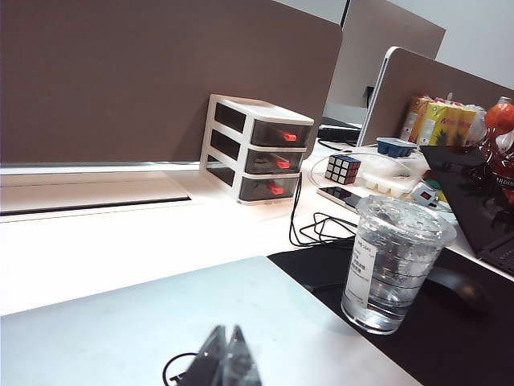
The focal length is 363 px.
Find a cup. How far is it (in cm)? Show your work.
Pixel: (393, 264)
Opposite edges: (354, 243), (422, 284)
Span in the image = sqrt((422 - 354)^2 + (284 - 243)^2) = 79 px
True span ≈ 7.5 cm
Distance = focal length * true span / span in the image = 363 * 7.5 / 79 = 34.5 cm
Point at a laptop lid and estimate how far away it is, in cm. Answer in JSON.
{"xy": [120, 321], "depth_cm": 29.2}
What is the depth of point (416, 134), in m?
1.05
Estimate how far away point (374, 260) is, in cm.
35.1
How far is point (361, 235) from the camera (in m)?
0.36
